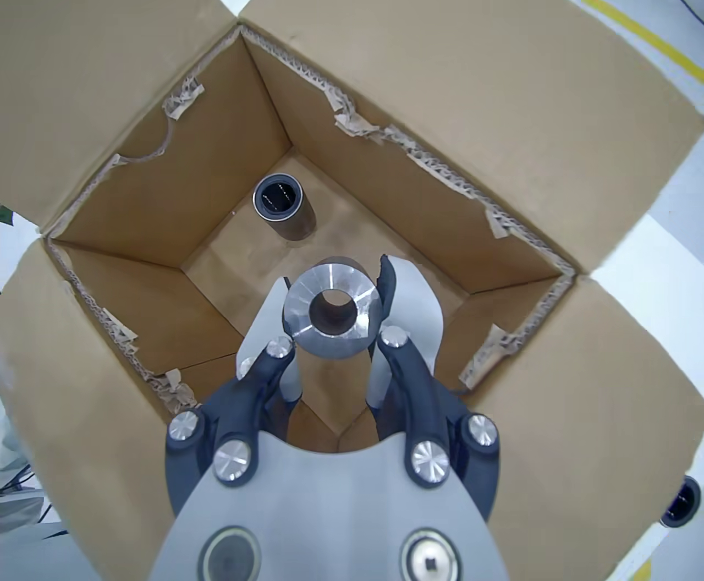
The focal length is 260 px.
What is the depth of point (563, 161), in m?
0.137
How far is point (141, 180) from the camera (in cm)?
21.8
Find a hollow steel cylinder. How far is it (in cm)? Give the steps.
Location: (307, 329)
Edges: (300, 275), (367, 347)
Size in pixels = √((367 − 300)² + (347 − 275)²) = 98 px
Real size ≈ 3.7 cm
Distance = focal length × real size ÷ size in pixels = 260 × 3.7 ÷ 98 = 9.8 cm
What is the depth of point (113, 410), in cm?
16.1
